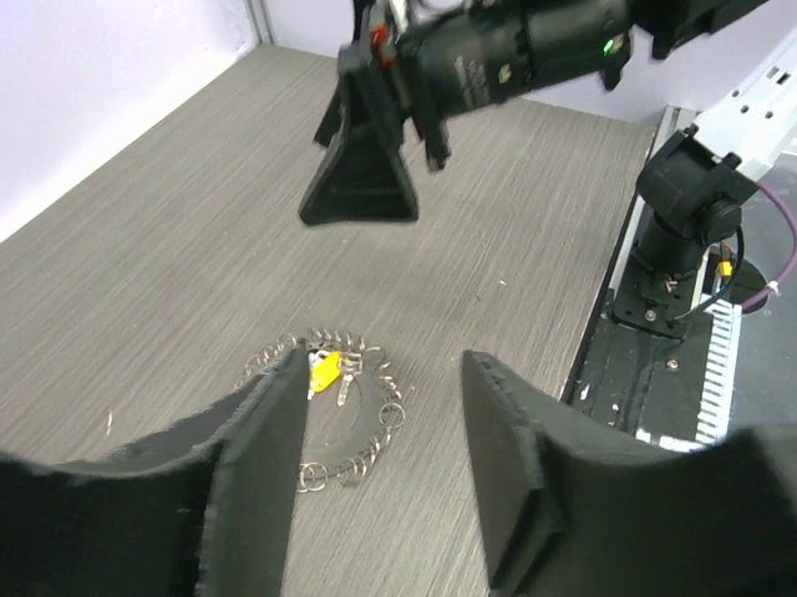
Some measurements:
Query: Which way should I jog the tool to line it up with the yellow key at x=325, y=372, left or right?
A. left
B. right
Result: A. left
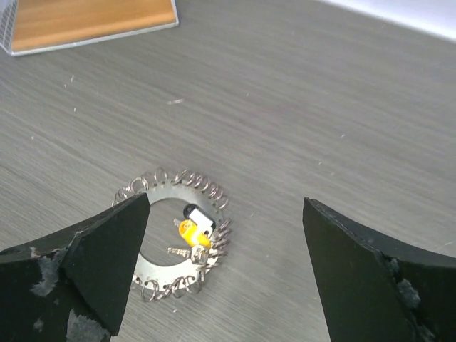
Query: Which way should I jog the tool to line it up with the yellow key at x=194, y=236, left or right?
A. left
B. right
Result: A. left
